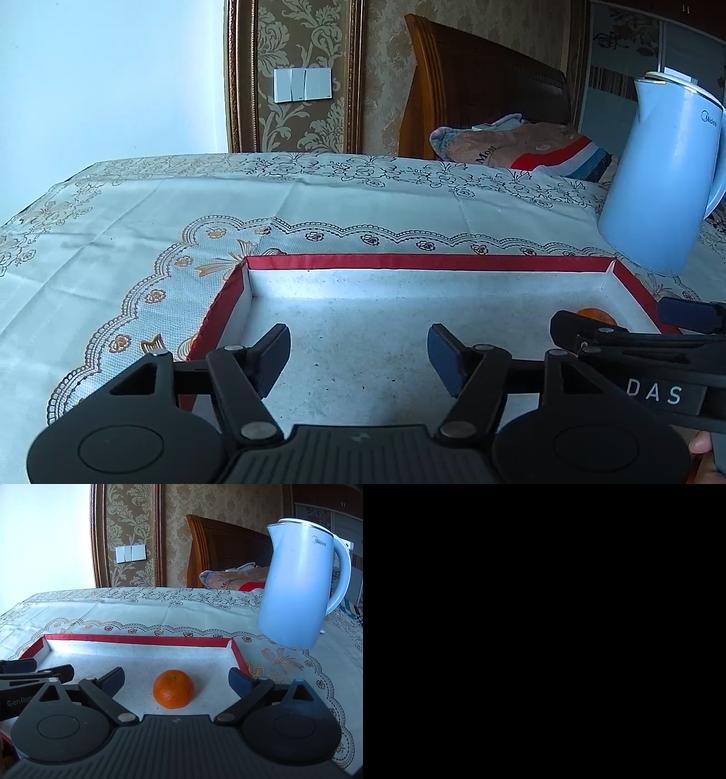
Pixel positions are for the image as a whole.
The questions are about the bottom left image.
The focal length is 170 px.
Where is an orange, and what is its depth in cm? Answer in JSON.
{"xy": [173, 689], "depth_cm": 15.7}
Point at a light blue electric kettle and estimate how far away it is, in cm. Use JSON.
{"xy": [299, 586], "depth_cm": 22.5}
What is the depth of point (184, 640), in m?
0.232
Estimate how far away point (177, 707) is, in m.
0.162
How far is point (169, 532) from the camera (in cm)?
98.0
